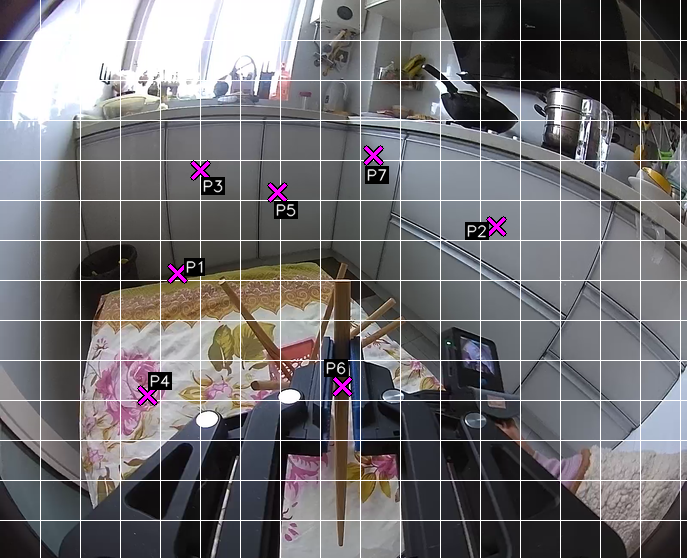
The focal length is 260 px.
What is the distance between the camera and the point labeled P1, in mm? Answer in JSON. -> {"answer_mm": 1009}
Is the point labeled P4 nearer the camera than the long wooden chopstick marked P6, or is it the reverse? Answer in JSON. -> {"answer": "long wooden chopstick marked P6"}
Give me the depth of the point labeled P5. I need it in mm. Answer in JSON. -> {"answer_mm": 1101}
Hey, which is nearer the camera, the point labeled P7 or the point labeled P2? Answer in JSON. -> {"answer": "point labeled P2"}
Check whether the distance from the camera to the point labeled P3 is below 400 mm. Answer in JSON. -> {"answer": false}
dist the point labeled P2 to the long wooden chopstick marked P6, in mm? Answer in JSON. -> {"answer_mm": 711}
